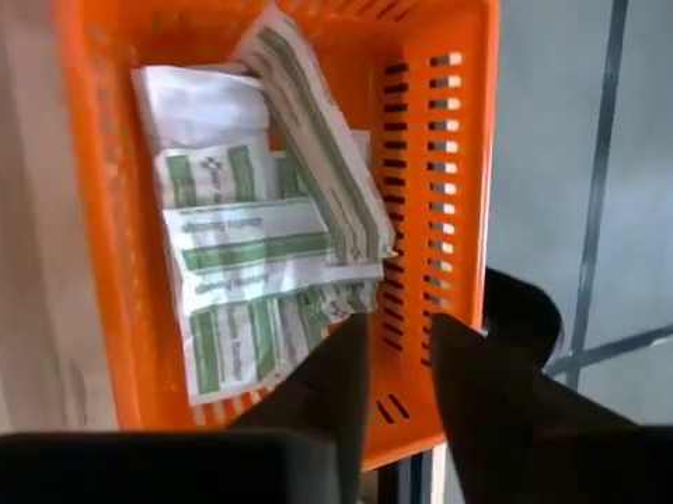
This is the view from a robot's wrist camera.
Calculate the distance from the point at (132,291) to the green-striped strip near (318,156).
7.1 centimetres
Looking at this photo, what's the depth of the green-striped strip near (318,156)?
Somewhere near 15.3 centimetres.
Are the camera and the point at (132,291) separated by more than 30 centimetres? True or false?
False
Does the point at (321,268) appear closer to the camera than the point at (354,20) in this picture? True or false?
False
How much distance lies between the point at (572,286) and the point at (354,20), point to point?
They're about 161.7 centimetres apart.
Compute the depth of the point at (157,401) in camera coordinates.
About 15.6 centimetres.
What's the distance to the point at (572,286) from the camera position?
152.3 centimetres from the camera.
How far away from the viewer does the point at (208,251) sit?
About 15.0 centimetres from the camera.
